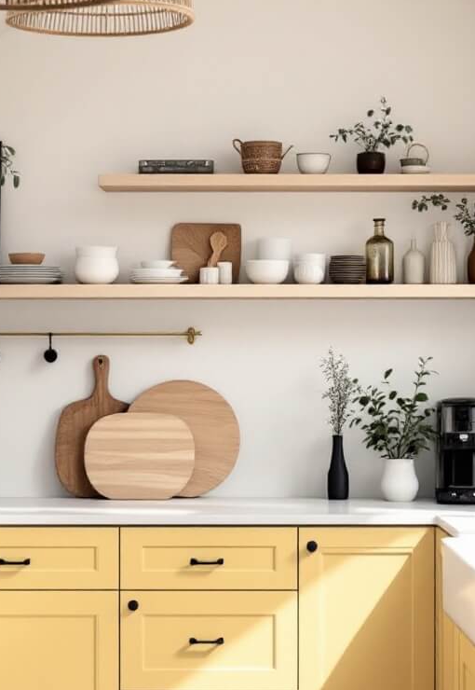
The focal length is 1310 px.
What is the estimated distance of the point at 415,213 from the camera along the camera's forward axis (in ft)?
14.6

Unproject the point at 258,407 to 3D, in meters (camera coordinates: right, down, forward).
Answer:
(0.07, 0.21, 4.41)

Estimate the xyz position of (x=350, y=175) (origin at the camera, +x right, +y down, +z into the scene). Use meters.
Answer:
(0.36, -0.54, 4.21)

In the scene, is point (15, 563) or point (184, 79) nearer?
point (15, 563)

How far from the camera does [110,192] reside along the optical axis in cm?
444

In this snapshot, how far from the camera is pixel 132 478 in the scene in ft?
14.1

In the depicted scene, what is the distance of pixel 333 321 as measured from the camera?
444 centimetres

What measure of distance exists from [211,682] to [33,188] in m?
1.75

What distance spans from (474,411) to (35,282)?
145 centimetres

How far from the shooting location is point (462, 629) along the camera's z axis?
10.8 feet

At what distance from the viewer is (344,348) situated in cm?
443

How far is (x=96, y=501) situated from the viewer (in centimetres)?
422

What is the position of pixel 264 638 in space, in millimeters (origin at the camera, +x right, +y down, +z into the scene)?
(80, 850, 3794)

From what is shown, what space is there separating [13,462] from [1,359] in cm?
35

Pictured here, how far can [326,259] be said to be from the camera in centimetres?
438

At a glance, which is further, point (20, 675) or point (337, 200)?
point (337, 200)

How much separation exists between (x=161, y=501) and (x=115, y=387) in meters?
0.43

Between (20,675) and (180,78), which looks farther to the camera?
(180,78)

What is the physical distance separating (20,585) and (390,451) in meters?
1.28

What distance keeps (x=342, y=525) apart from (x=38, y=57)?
6.22 feet

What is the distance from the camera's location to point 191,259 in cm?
441
